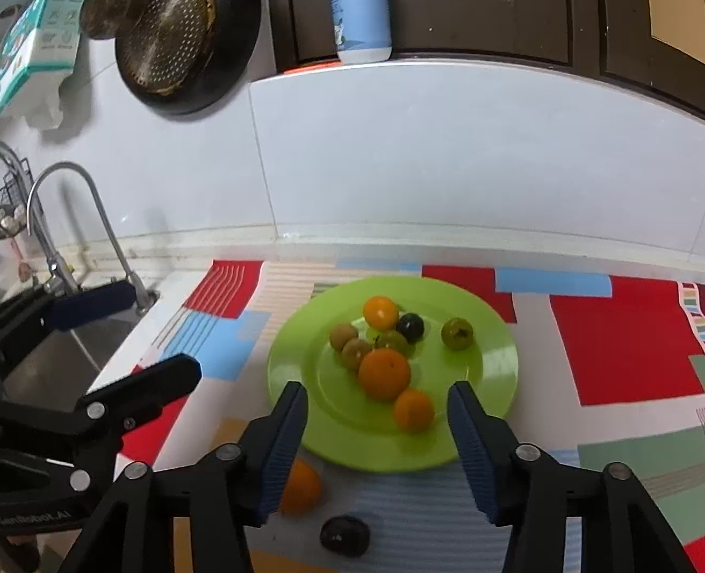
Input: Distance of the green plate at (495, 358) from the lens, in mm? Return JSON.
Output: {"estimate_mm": 258}
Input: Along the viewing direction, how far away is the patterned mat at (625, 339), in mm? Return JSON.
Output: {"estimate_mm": 259}
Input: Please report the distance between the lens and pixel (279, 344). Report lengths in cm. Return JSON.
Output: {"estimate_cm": 29.8}
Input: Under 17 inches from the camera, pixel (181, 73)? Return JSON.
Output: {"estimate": true}
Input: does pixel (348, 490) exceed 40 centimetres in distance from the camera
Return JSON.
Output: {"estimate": false}
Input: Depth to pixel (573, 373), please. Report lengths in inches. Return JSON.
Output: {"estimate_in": 9.7}
